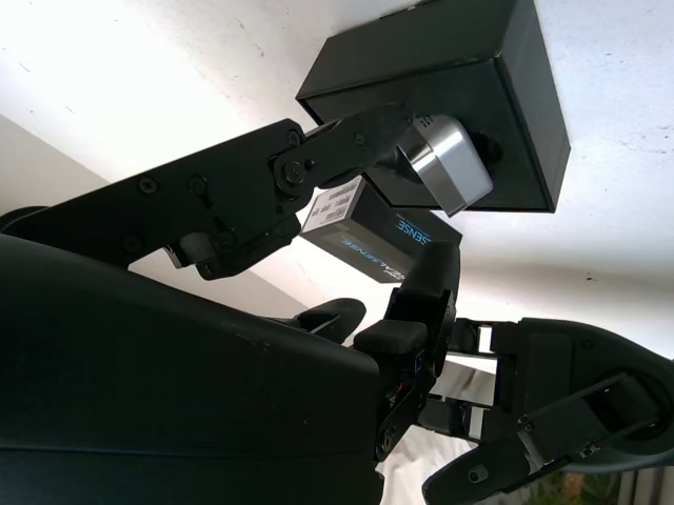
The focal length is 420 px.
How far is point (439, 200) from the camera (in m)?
0.17
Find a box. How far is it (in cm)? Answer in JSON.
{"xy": [467, 60], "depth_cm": 12.5}
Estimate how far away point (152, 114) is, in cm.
34.8
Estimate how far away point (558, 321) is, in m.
0.24
